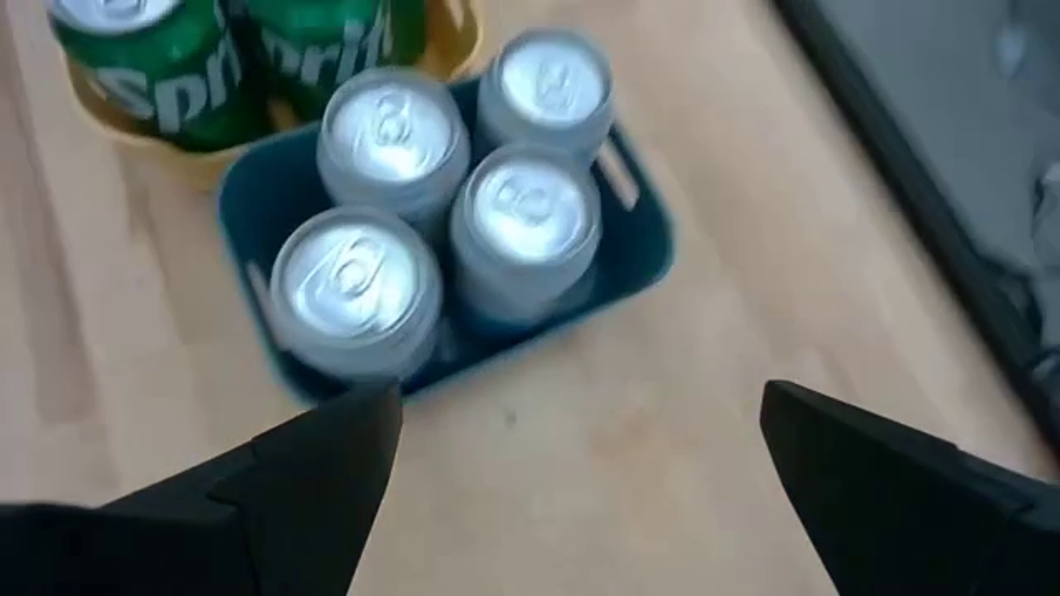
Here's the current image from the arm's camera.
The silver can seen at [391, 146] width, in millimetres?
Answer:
Probably around 60 millimetres.
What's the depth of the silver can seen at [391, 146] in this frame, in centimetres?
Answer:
21.6 centimetres or so.
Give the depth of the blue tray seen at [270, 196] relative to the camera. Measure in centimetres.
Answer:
The depth is 26.6 centimetres.
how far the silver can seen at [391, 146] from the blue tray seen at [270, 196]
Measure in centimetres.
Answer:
Around 8.9 centimetres, point to point.
